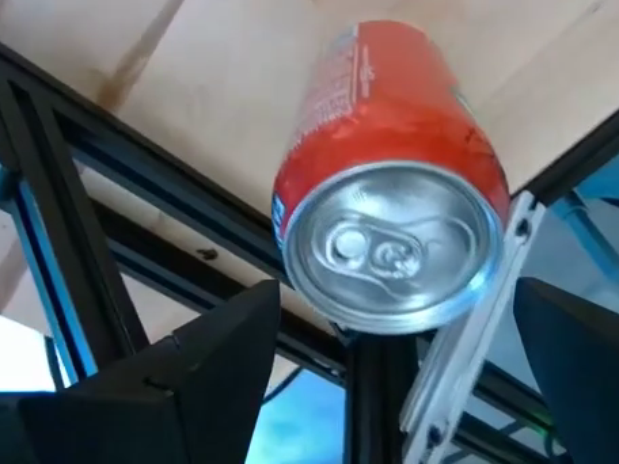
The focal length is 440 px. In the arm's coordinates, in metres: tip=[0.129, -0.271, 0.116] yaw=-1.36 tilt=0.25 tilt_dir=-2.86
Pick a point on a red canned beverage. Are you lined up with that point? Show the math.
Red canned beverage: at (386, 208)
Going straight down, the gripper lands at: (399, 279)
Gap right in the picture ≈ -0.004 m
Gap up in the picture ≈ 0.021 m
Picture right, in the arm's axes = (cos(yaw), sin(yaw)) = (cos(-1.36), sin(-1.36)) = (0.209, -0.978)
Picture up, in the arm's axes = (-sin(yaw), cos(yaw)) = (0.978, 0.209)
Move = gap right × picture right + gap up × picture up = -0.004 × (0.209, -0.978) + 0.021 × (0.978, 0.209) = (0.020, 0.008) m
New position = tip + move = (0.129, -0.271) + (0.020, 0.008) = (0.149, -0.263) m
Distance to move = √(0.020² + 0.008²) = 0.022 m
Lined up (within 0.02 m)? 0.022 ≥ 0.02, so no
